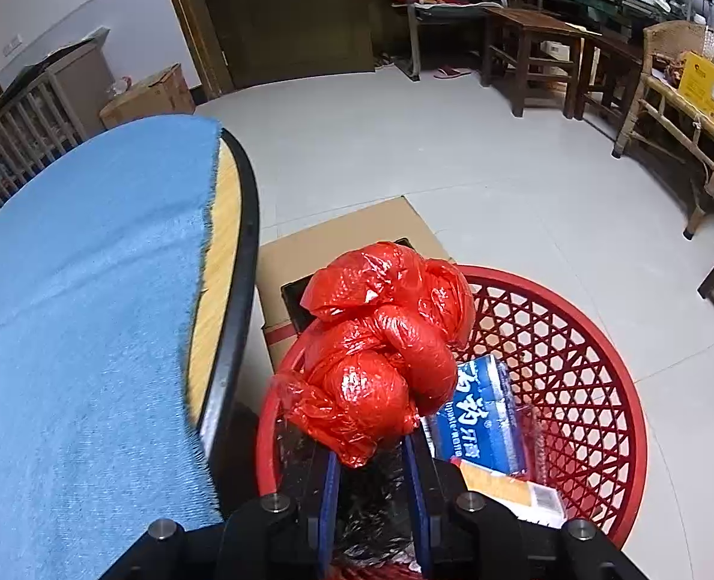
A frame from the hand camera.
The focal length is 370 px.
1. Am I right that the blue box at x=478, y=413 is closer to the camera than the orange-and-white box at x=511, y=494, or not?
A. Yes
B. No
B
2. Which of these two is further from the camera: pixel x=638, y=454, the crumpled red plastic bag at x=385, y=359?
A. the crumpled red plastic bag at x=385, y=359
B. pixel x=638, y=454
B
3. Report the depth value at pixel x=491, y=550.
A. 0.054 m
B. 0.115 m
A
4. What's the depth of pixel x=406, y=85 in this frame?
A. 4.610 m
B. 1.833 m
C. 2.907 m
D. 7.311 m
B
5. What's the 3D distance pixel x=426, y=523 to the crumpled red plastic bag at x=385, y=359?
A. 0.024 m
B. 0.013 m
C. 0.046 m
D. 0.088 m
C
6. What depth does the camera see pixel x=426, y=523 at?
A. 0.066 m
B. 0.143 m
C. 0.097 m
A
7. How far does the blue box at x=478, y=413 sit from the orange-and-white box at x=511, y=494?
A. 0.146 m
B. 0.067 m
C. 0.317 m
B
